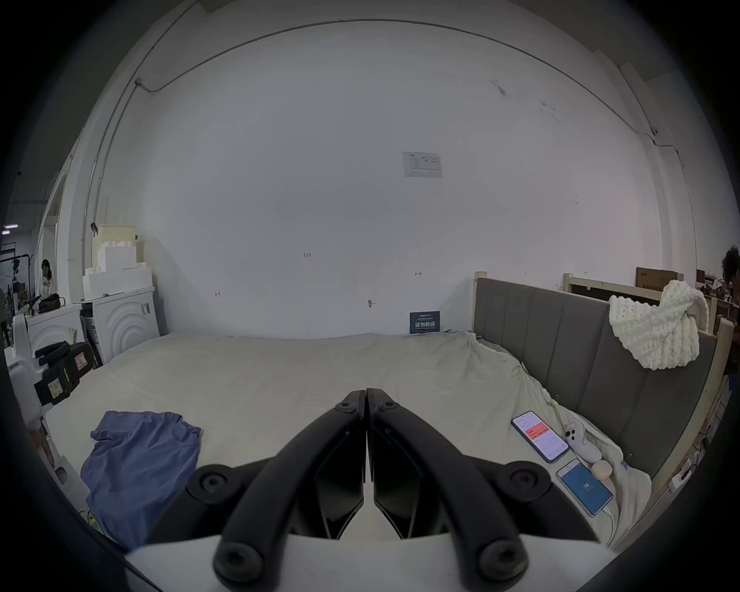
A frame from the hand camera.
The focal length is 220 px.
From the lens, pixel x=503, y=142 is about 1051 mm away.
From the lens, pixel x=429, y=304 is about 1218 mm away.
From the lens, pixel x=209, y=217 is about 1120 mm away.
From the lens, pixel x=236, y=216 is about 1126 mm away.
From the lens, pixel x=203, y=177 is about 1069 mm away.
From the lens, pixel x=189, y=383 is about 591 mm away.
